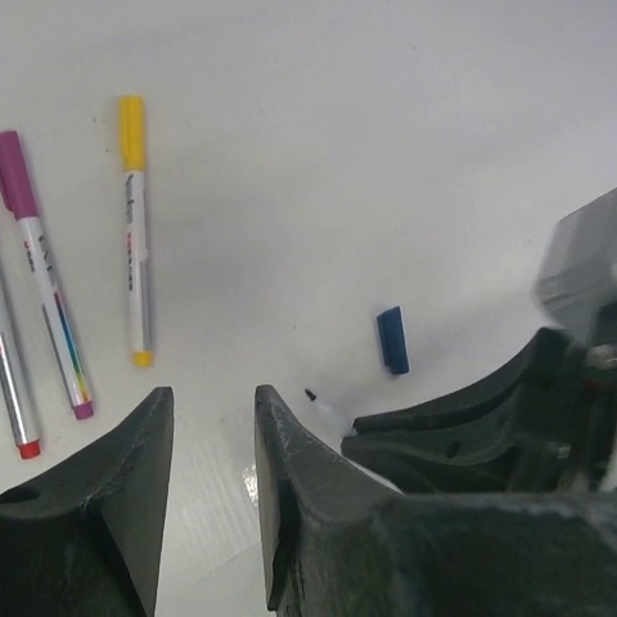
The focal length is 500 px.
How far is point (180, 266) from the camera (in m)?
0.270
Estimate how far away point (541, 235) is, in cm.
37.6
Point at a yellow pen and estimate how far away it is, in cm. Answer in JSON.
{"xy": [134, 151], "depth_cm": 25.5}
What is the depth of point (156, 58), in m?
0.272
